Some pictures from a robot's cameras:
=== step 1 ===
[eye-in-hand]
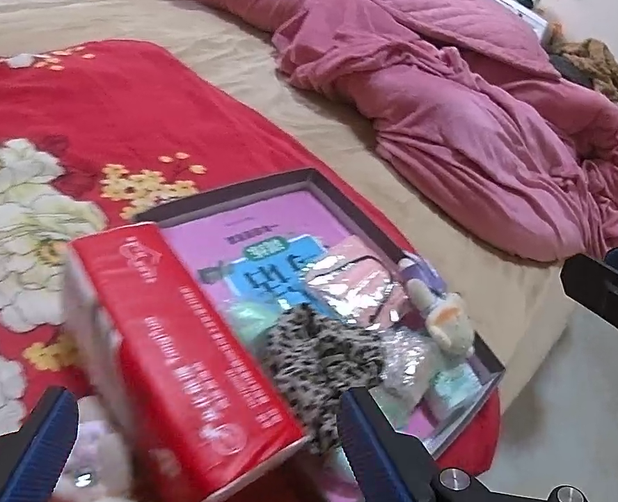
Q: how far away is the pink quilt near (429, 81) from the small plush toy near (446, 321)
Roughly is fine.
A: 398 mm.
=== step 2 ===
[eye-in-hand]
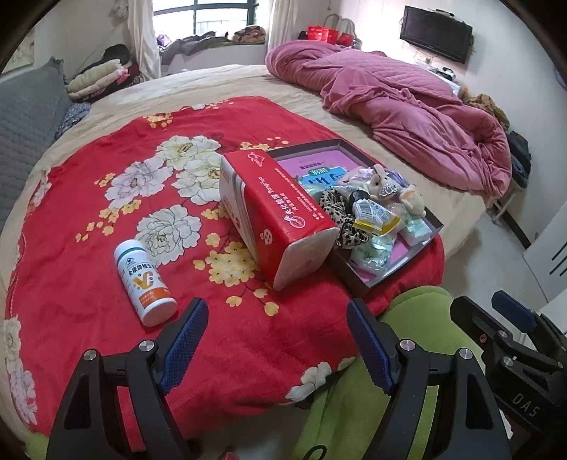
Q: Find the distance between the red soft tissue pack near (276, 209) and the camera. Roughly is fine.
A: 227 mm.
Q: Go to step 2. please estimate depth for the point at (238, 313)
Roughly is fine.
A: 231 mm.
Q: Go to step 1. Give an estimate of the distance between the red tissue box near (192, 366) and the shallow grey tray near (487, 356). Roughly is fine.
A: 295 mm.
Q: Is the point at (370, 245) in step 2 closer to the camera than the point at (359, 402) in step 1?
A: No.
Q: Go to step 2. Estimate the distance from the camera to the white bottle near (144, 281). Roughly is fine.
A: 210 mm.
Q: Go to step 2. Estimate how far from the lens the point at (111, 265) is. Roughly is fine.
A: 252 mm.
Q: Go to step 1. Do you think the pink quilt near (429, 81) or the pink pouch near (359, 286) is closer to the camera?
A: The pink pouch.
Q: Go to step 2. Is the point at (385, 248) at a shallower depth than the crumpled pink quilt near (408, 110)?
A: Yes.
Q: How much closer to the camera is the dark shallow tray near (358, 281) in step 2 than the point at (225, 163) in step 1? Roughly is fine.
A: 247 mm.
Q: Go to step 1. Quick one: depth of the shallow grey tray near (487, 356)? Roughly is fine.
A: 386 mm.
